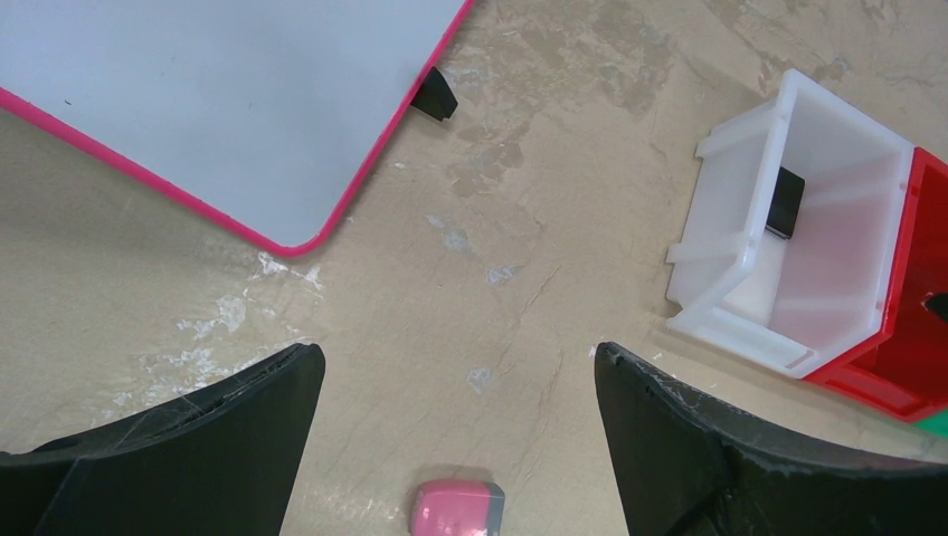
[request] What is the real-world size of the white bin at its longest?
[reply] The actual length of the white bin is close to 18.9 cm.
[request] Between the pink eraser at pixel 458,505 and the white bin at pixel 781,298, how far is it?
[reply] As the crow flies, the white bin at pixel 781,298 to the pink eraser at pixel 458,505 is 29.9 cm.
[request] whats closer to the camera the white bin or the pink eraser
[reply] In the depth comparison of the white bin and the pink eraser, the closer one is the pink eraser.
